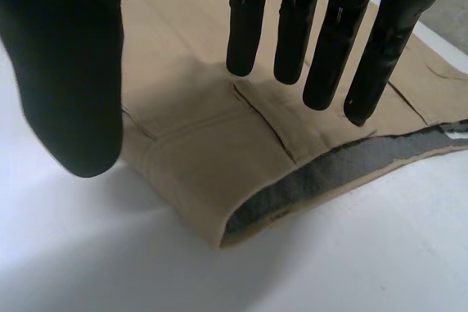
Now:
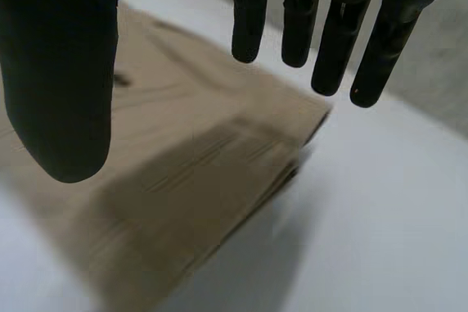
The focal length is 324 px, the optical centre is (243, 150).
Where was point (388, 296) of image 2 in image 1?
out of view
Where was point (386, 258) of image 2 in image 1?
out of view
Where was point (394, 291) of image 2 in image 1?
out of view
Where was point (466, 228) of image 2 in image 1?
out of view
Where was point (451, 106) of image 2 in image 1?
out of view
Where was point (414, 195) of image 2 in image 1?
out of view
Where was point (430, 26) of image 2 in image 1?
out of view
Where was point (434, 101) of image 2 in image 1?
out of view
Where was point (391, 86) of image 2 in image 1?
out of view
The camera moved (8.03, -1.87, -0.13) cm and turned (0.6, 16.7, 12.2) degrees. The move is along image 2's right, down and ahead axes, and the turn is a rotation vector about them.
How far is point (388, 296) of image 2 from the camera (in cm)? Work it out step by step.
In image 1: out of view, so can't triangulate
Depth ≈ 23.1 cm
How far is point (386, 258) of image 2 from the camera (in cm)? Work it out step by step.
In image 1: out of view, so can't triangulate
Depth ≈ 26.2 cm
